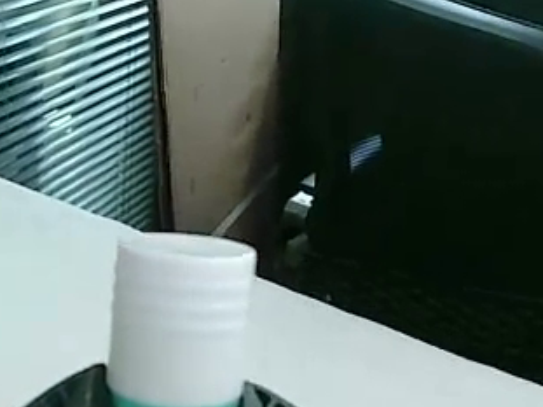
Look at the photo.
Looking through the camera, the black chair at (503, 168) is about 0.617 m away.
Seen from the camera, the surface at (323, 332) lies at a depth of 0.487 m.
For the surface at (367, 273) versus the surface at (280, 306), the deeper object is the surface at (367, 273).
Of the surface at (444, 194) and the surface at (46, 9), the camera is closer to the surface at (444, 194).
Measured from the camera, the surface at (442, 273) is 0.697 m away.
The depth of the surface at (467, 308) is 0.697 m.
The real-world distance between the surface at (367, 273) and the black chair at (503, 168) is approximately 0.172 m.
